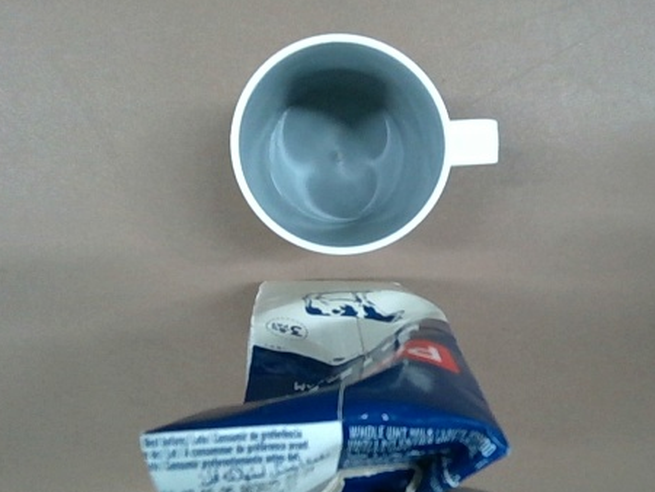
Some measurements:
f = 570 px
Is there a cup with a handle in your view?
Yes, there is a cup with a handle on the surface.
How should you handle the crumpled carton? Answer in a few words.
Grip gently and keep it upright.
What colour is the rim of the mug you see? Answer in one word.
White
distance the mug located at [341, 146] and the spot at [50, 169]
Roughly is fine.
~149mm
